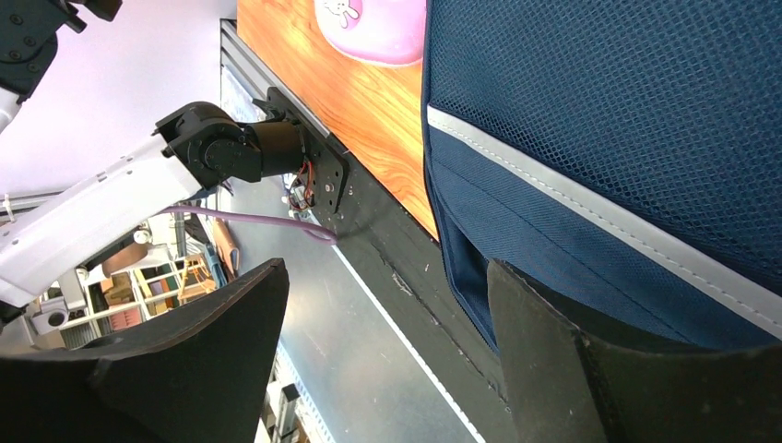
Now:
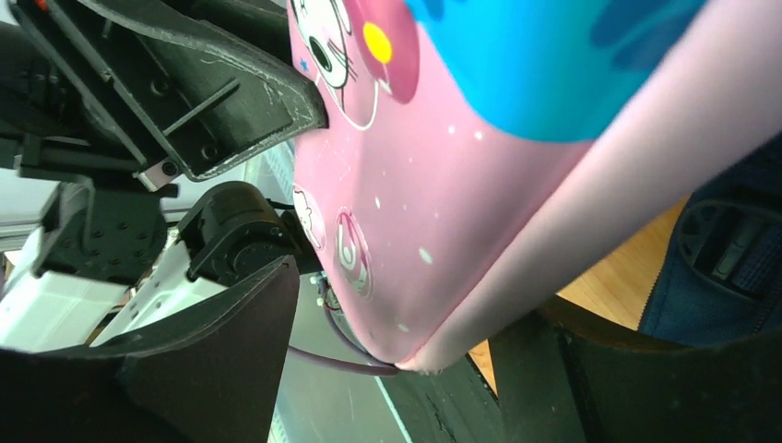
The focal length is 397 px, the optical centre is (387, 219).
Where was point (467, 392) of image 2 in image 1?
[396, 225]
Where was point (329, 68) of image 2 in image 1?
out of view
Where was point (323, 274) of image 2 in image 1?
[290, 189]
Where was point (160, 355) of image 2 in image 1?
on the gripper
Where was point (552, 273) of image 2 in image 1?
moved
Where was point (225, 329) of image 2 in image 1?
on the gripper
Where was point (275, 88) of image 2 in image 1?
out of view
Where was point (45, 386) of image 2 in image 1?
on the gripper
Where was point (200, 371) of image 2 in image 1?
on the gripper
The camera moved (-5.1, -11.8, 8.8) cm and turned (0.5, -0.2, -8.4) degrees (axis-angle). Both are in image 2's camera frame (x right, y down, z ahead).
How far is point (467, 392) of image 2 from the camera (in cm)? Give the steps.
Same point in image 1: (396, 225)
Lens distortion: small
With the camera's turn undone = (396, 225) rotated by (-0.5, 0.2, 8.4) degrees = (396, 230)
Disparity in y = 230 - 392 = -162 px
Pixels from centre = 230 - 219 = 11 px
Depth = (focal length × move down - pixels from centre × move ahead) / disparity = (397 × (-11.8) - 11 × 8.8) / (-162) = (-4684.6 - 96.8) / (-162) = -4781.4 / (-162) = 29.5 cm
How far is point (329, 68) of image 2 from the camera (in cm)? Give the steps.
Same point in image 1: out of view, so can't triangulate
Depth ≈ 9.1 cm
